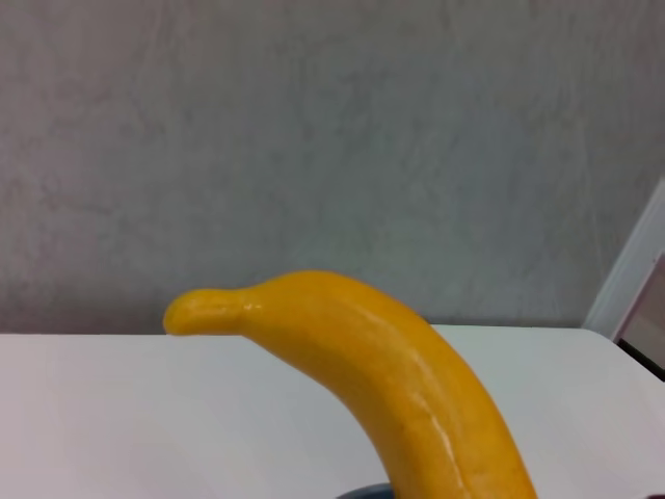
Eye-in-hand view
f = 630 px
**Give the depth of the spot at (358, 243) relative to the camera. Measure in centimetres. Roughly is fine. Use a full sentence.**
The camera sees the spot at (358, 243) at a depth of 62 centimetres.

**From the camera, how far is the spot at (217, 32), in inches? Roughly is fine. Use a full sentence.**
The distance between the lens and the spot at (217, 32) is 19 inches.

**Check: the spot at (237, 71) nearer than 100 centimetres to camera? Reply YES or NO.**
YES

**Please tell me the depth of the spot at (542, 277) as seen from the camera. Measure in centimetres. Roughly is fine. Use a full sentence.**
Measured from the camera, the spot at (542, 277) is 72 centimetres away.

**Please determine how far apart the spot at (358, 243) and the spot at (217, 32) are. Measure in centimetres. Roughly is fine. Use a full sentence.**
The 3D distance between the spot at (358, 243) and the spot at (217, 32) comes to 24 centimetres.

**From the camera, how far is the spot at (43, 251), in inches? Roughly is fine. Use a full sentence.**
The spot at (43, 251) has a depth from the camera of 21 inches.

